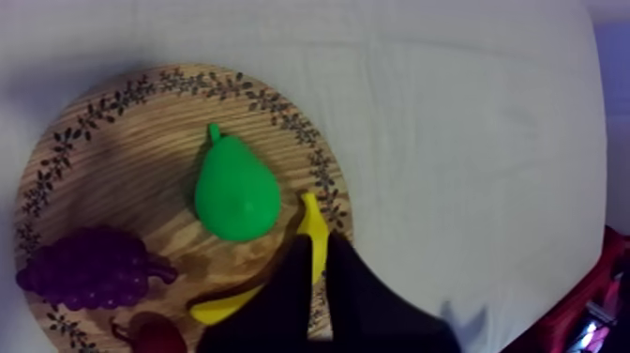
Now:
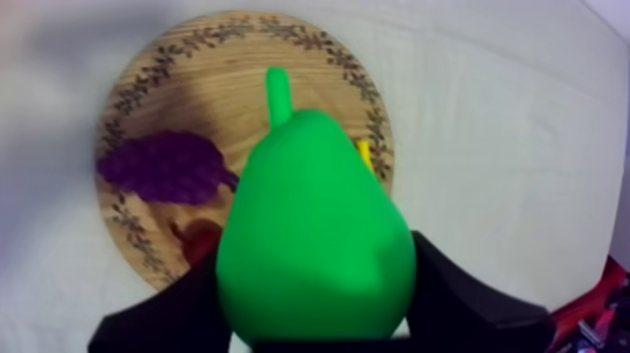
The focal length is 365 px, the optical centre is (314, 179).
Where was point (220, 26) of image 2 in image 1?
[117, 94]
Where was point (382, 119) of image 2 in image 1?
[328, 161]
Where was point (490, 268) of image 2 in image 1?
[482, 285]
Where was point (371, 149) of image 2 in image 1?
[321, 199]
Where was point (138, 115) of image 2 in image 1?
[48, 215]
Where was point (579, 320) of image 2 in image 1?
[587, 301]
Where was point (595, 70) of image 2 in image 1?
[560, 44]
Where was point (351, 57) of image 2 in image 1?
[277, 97]
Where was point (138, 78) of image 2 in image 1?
[40, 174]
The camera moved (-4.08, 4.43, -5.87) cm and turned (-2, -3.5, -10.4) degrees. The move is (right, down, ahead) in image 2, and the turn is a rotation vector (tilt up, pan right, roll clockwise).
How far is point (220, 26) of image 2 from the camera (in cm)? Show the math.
Match in image 1: (117, 94)
Lens distortion: too large to triangulate
Depth ≈ 33.4 cm
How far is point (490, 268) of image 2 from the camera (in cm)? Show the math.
Match in image 1: (482, 285)
Lens distortion: too large to triangulate
Depth ≈ 55.5 cm
